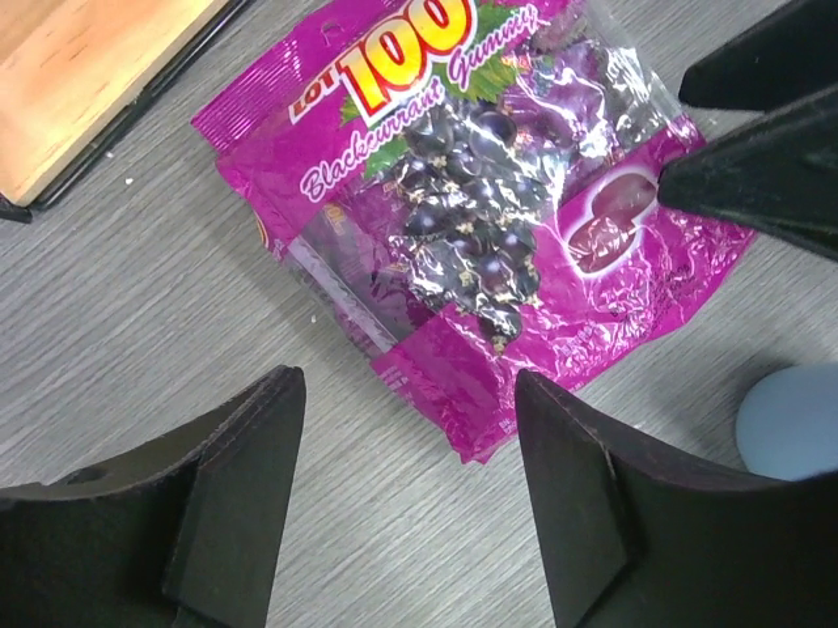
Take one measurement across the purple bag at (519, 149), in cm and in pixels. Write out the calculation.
Actual size ≈ 13.2 cm
Edge pixels: (334, 307), (635, 52)
Size in the image = √((635 − 334)² + (307 − 52)²) = 394 px
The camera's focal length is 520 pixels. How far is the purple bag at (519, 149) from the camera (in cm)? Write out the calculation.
Distance from the camera = focal length × actual size ÷ size in the image = 520 × 13.2 ÷ 394 = 17.4 cm
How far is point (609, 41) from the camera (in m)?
0.167
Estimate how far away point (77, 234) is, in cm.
22.7
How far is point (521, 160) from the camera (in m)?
0.169
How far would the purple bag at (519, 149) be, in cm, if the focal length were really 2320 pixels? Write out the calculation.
Distance from the camera = focal length × actual size ÷ size in the image = 2320 × 13.2 ÷ 394 = 77.7 cm
